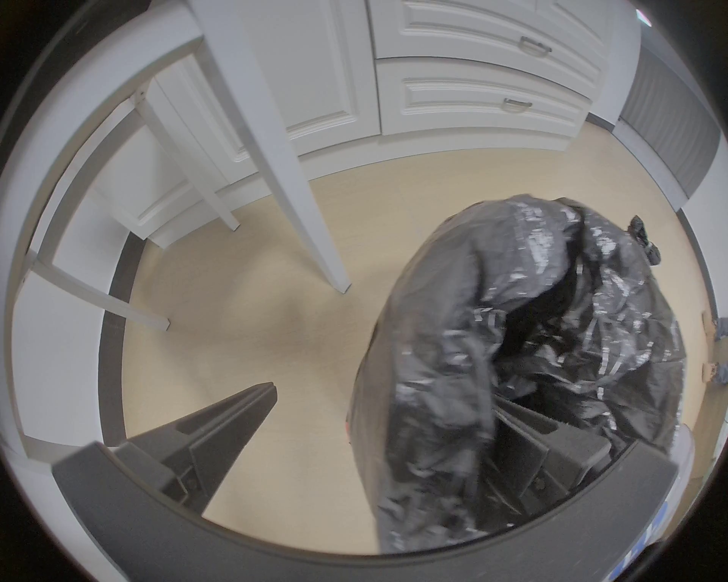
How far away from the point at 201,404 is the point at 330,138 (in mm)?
655

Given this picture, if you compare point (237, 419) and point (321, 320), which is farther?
point (321, 320)

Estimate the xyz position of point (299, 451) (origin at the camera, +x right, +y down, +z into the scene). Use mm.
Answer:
(-104, 261, 255)

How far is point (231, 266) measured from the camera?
0.414m

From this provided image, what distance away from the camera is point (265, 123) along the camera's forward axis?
94 millimetres

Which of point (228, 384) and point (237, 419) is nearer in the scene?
point (237, 419)

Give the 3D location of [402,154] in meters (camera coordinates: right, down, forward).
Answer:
(0.109, -0.382, 0.470)

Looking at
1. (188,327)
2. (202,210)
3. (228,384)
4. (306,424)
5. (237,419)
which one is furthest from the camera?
(202,210)

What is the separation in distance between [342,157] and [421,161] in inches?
8.37

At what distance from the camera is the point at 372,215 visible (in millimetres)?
409

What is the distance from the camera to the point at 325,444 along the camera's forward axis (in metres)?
0.257

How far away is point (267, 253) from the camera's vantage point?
0.410m

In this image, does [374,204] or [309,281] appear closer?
[309,281]

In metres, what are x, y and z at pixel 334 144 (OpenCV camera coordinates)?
(-0.069, -0.356, 0.402)

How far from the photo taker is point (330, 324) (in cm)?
32.9

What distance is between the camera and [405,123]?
38.0cm

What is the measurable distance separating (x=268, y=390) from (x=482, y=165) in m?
0.658

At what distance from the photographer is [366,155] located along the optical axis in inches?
18.00

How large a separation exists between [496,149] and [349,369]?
75.1 cm

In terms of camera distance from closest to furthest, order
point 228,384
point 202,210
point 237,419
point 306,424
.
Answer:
point 237,419, point 306,424, point 228,384, point 202,210

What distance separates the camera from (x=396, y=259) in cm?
36.1

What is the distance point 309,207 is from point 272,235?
311mm

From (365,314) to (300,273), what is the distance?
0.155 metres
